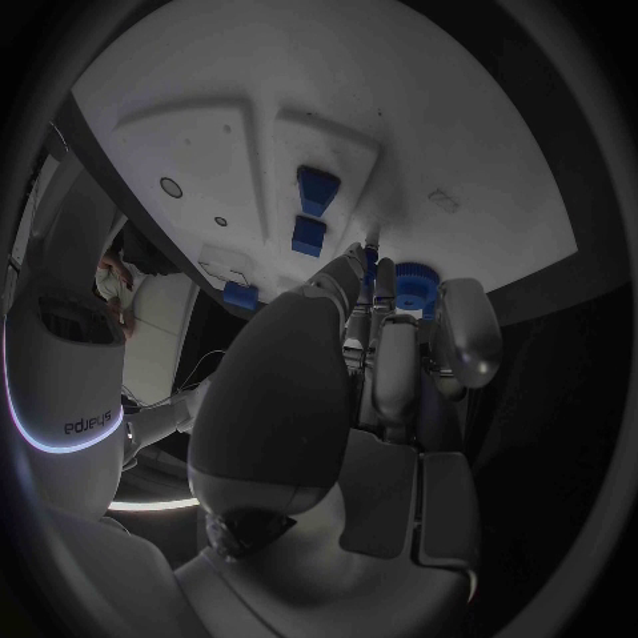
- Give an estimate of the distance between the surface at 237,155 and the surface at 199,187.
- 5.0 centimetres
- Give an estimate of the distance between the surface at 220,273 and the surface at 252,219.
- 12.9 centimetres
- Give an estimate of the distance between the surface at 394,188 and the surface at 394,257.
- 6.7 centimetres
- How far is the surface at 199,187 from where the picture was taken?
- 10.8 centimetres
